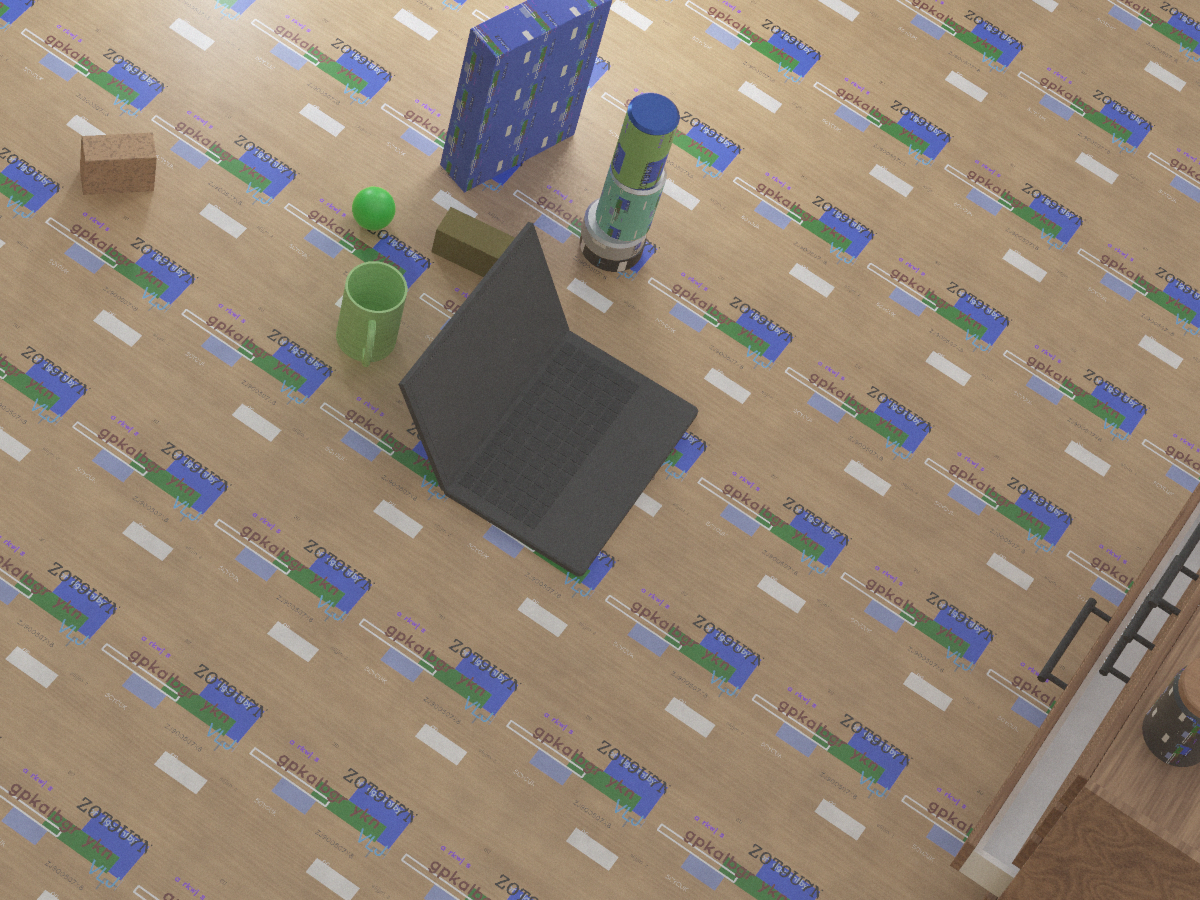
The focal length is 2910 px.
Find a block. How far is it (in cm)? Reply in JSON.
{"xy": [469, 242], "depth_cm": 375.4}
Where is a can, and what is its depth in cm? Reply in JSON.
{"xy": [627, 208], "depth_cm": 371.3}
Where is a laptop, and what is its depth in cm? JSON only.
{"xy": [538, 415], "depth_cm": 368.3}
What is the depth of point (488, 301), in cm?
359.0
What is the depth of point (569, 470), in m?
3.65
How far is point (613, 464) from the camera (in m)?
3.67
